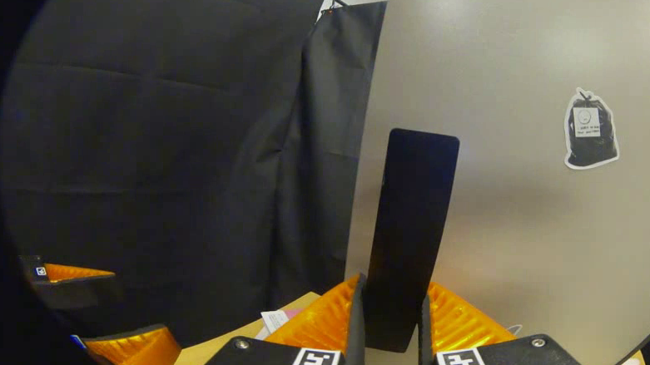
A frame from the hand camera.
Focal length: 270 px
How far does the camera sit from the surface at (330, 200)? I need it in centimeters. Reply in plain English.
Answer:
Estimated at 92.6 cm.
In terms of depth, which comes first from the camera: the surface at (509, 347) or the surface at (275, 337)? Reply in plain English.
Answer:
The surface at (509, 347) is closer.
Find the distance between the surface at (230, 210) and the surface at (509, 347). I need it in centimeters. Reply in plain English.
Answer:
I get 92.3 cm.
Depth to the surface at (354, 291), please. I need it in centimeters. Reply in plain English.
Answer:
The camera is 12.5 cm from the surface at (354, 291).
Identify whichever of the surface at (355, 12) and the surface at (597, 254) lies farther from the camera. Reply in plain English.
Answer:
That would be the surface at (355, 12).
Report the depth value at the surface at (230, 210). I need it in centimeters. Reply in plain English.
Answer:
88.9 cm from the camera.
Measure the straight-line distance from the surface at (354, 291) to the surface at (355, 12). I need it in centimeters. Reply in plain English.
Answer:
Roughly 128.7 cm in a straight line.
